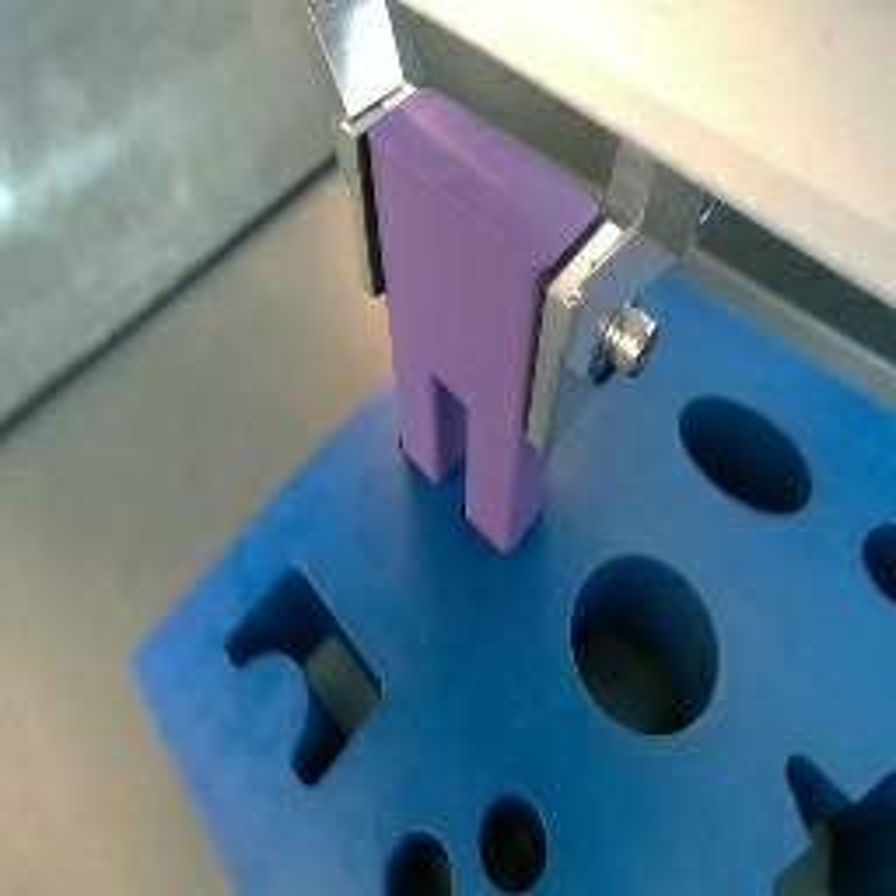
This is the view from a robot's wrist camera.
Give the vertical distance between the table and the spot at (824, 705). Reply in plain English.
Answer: Its height is 4.9 centimeters.
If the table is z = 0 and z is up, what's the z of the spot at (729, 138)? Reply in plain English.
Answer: Its height is 17.2 centimeters.
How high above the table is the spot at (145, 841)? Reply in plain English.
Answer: It's 0.0 centimeters up.
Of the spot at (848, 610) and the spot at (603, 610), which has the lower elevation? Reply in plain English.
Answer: The spot at (603, 610) is lower.
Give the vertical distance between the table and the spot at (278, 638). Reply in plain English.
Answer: Its height is 2.9 centimeters.
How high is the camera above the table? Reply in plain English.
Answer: The camera is at 21.4 centimeters.
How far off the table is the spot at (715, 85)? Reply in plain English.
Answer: It's 17.5 centimeters up.
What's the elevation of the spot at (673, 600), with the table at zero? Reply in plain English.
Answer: It's 3.8 centimeters up.
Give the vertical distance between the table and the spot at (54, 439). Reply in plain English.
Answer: Its height is 0.0 centimeters.
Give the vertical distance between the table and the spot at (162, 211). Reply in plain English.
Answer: It's 2.5 centimeters up.
